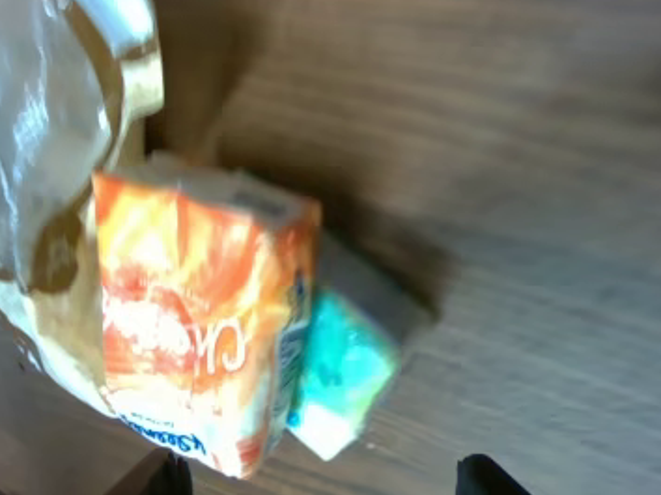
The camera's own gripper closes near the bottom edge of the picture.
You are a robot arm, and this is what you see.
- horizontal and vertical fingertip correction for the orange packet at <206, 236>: Left by 1.2 inches; up by 0.7 inches
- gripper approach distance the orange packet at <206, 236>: 2.2 inches
